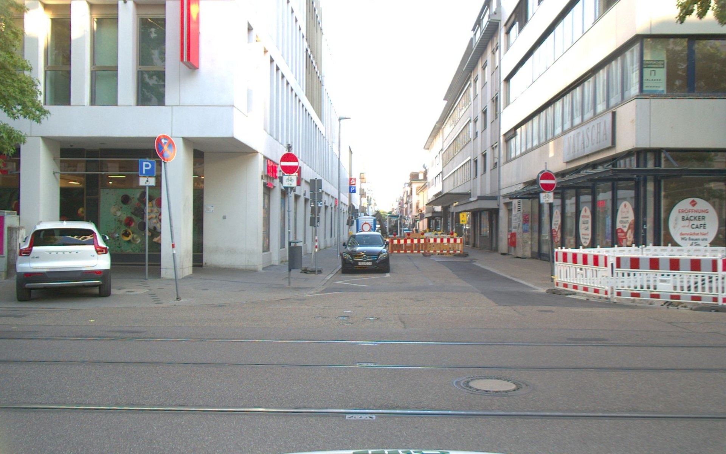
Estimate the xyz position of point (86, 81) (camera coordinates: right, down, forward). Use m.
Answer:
(-7.95, -3.78, 17.14)

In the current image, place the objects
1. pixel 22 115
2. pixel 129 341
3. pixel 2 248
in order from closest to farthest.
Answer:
pixel 129 341, pixel 22 115, pixel 2 248

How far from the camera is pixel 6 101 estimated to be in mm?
14809

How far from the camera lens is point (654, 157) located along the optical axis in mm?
17713

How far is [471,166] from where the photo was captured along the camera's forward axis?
48.9 metres

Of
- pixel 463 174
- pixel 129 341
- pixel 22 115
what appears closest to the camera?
pixel 129 341

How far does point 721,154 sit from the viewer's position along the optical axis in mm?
20525

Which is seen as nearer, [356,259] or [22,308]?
[22,308]

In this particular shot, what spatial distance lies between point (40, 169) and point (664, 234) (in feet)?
58.9

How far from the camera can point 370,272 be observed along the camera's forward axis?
22343 millimetres

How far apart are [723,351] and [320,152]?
114ft

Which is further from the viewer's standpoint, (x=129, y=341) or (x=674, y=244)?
(x=674, y=244)

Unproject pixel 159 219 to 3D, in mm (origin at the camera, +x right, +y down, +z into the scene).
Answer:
(-7157, -126, 20862)

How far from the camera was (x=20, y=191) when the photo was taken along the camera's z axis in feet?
68.8

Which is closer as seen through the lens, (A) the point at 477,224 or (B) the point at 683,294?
(B) the point at 683,294

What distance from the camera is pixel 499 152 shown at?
37.0 metres

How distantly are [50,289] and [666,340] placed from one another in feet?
39.9

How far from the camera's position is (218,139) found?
1739 centimetres

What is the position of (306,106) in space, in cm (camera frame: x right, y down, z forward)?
(-341, -600, 3302)

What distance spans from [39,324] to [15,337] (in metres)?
1.40

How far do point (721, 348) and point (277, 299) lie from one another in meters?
9.00

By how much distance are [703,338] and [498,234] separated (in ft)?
95.4

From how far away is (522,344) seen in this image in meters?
8.30
